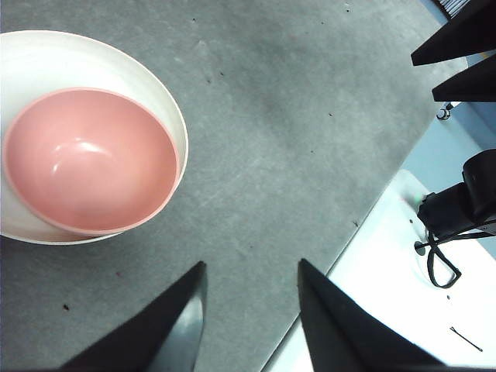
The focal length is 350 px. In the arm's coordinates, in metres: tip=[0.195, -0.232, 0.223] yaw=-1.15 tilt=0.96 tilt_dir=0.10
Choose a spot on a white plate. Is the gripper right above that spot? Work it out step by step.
White plate: at (42, 62)
Spot straight below the gripper: (152, 342)
Error right in the picture ≈ -0.126 m
Error up in the picture ≈ 0.196 m
Picture right, in the arm's axes = (cos(yaw), sin(yaw)) = (cos(-1.15), sin(-1.15)) = (0.408, -0.913)
Picture up, in the arm's axes = (-sin(yaw), cos(yaw)) = (0.913, 0.408)
Move = error right × picture right + error up × picture up = -0.126 × (0.408, -0.913) + 0.196 × (0.913, 0.408) = (0.128, 0.195) m
Goal = tip + move = (0.195, -0.232) + (0.128, 0.195) = (0.323, -0.037) m
Distance to move = √(0.128² + 0.195²) = 0.233 m
Lined up (within 0.02 m)? 0.233 ≥ 0.02, so no
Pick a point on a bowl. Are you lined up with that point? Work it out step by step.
Bowl: at (91, 162)
Spot straight below the gripper: (152, 342)
Error right in the picture ≈ -0.073 m
Error up in the picture ≈ 0.125 m
Picture right, in the arm's axes = (cos(yaw), sin(yaw)) = (cos(-1.15), sin(-1.15)) = (0.408, -0.913)
Picture up, in the arm's axes = (-sin(yaw), cos(yaw)) = (0.913, 0.408)
Move = error right × picture right + error up × picture up = -0.073 × (0.408, -0.913) + 0.125 × (0.913, 0.408) = (0.084, 0.118) m
Goal = tip + move = (0.195, -0.232) + (0.084, 0.118) = (0.279, -0.114) m
Distance to move = √(0.084² + 0.118²) = 0.145 m
Lined up (within 0.02 m)? 0.145 ≥ 0.02, so no
